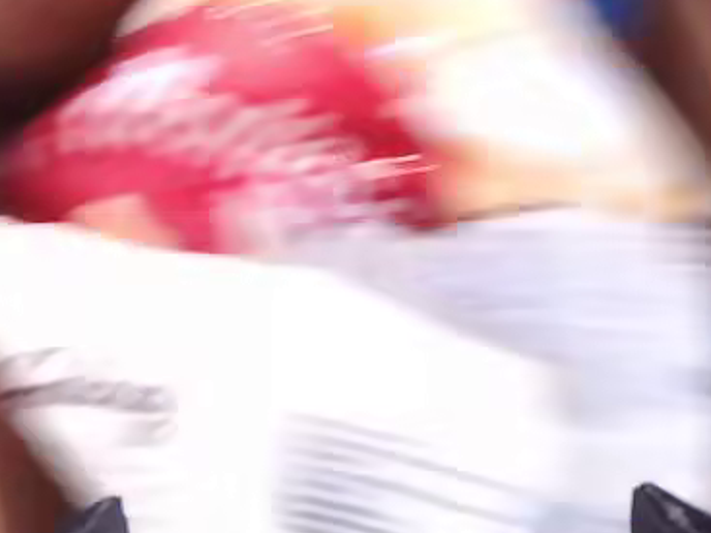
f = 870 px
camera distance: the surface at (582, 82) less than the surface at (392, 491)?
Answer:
no
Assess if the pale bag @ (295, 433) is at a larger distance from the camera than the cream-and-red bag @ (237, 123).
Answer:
no
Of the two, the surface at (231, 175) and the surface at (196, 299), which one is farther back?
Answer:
the surface at (231, 175)
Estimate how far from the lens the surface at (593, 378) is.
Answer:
approximately 8.0 in
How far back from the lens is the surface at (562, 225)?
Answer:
approximately 8.4 in
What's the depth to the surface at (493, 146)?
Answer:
approximately 8.7 in
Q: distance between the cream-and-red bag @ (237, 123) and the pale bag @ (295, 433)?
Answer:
approximately 3.3 in
